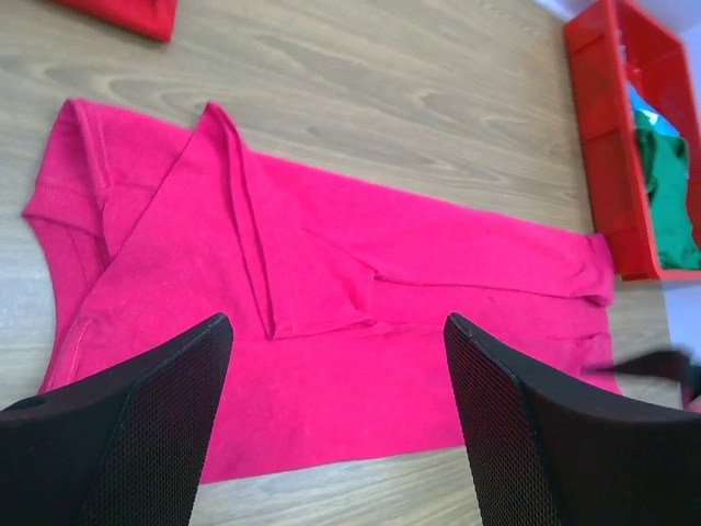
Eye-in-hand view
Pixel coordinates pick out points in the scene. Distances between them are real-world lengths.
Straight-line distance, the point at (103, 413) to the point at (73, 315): 21.9 centimeters.
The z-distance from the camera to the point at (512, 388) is 8.6 centimeters.
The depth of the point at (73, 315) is 25.5 centimeters.
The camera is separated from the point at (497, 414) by 9.6 centimeters.
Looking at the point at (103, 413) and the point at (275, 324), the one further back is the point at (275, 324).
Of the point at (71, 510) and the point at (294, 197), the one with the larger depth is the point at (294, 197).
